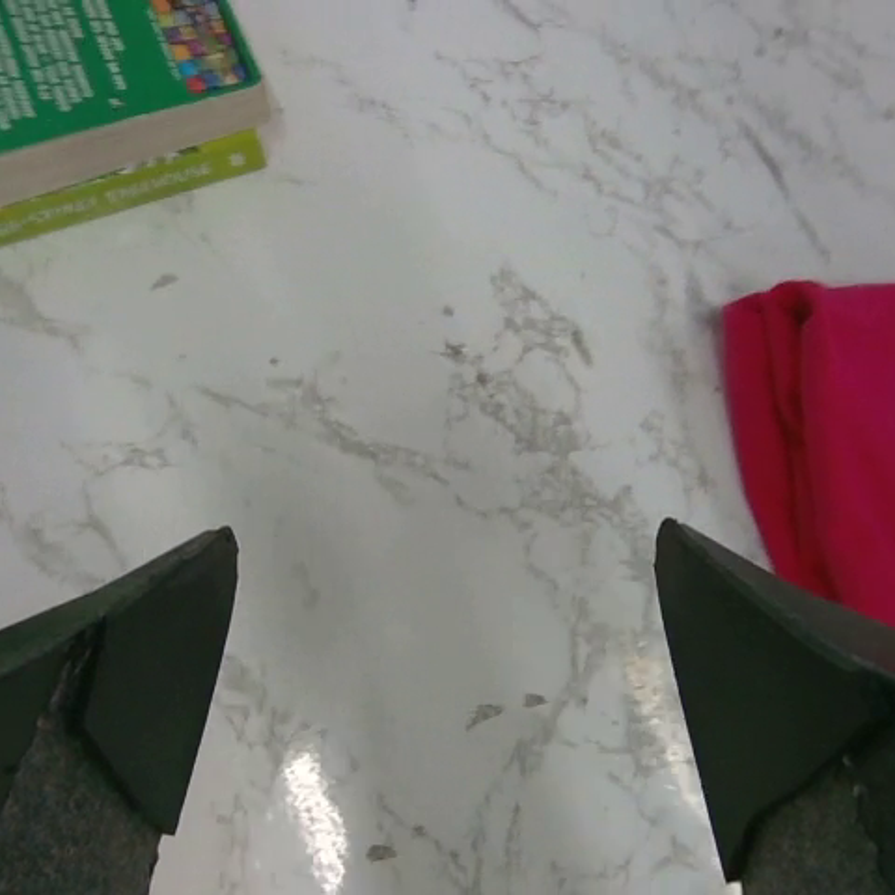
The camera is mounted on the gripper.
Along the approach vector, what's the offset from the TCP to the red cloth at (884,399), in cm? About 11.8 centimeters along the axis.
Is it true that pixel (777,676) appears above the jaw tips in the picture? No.
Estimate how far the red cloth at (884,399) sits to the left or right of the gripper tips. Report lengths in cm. 17.4 centimeters to the right to line up with the red cloth at (884,399).
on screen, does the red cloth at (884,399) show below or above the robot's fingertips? In the shot, the red cloth at (884,399) is above the robot's fingertips.
